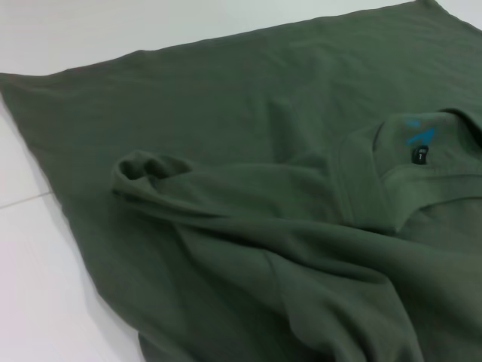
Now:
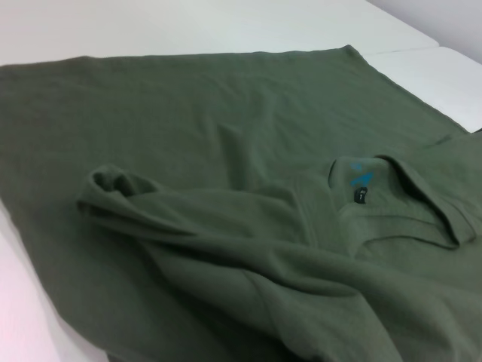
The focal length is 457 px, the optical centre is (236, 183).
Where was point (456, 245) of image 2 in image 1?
out of view
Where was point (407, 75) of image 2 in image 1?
out of view
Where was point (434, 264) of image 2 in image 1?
out of view
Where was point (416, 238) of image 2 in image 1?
out of view
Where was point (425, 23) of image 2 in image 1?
out of view
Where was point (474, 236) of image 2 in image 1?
out of view
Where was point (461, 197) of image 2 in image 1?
out of view
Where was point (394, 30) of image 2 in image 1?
out of view
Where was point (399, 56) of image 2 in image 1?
out of view
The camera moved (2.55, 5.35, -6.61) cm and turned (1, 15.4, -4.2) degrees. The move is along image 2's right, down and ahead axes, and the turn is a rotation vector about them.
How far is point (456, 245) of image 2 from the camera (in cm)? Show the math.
In image 1: out of view, so can't triangulate
Depth by eye ≈ 37.1 cm
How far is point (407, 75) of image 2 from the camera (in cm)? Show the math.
In image 1: out of view, so can't triangulate
Depth by eye ≈ 67.2 cm
